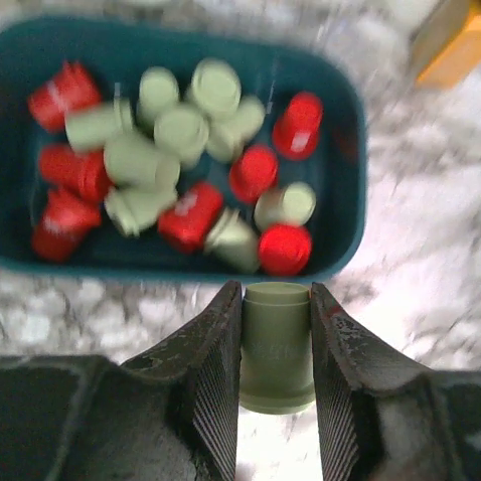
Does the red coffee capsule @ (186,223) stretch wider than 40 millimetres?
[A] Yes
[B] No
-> B
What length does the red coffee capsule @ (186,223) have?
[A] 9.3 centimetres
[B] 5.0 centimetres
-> B
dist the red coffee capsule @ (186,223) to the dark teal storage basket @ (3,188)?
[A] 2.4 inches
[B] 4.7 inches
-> B
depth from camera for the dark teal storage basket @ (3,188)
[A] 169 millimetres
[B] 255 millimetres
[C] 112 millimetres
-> B
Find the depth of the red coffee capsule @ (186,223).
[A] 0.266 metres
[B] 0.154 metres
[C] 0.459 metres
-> A
